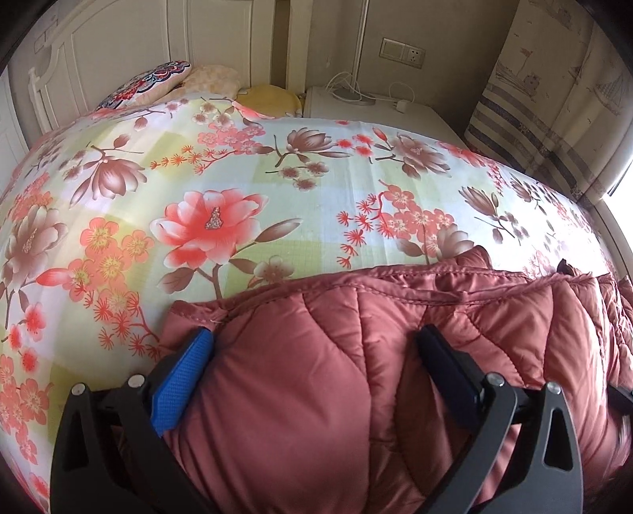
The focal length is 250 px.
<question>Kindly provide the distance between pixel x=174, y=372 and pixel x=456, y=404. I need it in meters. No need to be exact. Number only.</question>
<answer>0.10</answer>
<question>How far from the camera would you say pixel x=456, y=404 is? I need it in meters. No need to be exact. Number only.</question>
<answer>0.07</answer>
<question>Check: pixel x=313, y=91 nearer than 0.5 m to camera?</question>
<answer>No.</answer>
